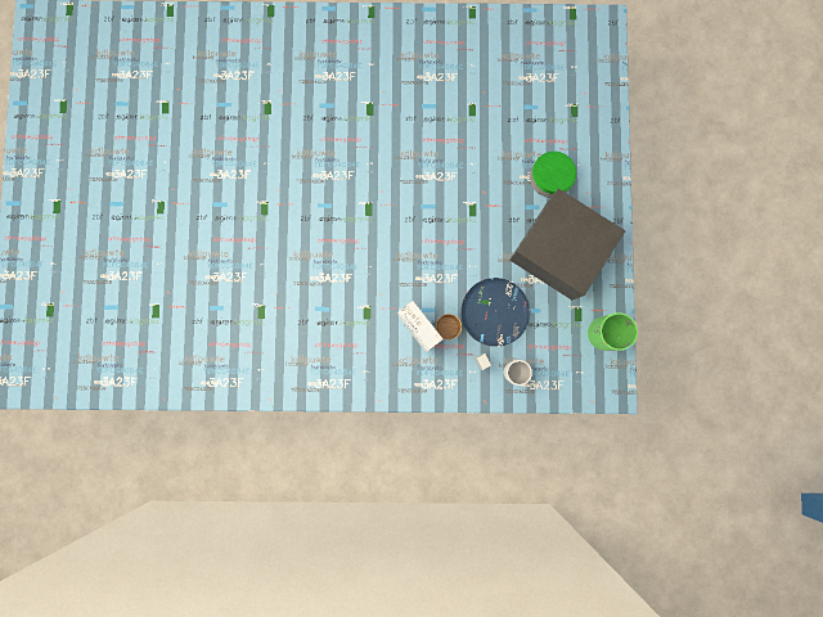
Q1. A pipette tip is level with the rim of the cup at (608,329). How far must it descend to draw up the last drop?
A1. approximately 7.2 cm

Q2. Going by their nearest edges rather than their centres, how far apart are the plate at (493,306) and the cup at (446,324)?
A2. approximately 0.8 cm

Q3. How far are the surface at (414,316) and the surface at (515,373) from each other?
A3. approximately 25.5 cm

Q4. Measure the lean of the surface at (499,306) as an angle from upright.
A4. approximately 90 degrees

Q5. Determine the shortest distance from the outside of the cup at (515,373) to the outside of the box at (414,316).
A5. approximately 12.9 cm

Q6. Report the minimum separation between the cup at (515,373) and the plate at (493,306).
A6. approximately 3.3 cm

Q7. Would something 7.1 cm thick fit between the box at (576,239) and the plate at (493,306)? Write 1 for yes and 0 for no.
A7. 0

